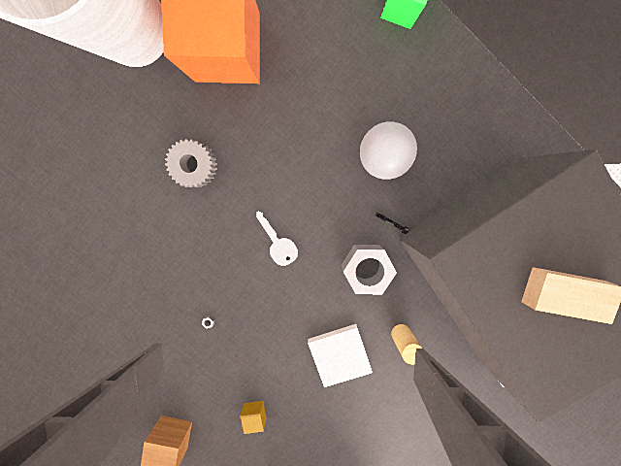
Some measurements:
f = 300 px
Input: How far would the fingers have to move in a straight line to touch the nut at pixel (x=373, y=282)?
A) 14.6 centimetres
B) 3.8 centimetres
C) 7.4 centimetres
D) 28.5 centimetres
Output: A
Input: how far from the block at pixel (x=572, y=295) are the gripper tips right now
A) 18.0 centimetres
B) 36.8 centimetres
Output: A
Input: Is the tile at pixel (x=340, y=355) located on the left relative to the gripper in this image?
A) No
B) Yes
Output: A
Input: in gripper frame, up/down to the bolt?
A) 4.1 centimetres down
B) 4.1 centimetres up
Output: B
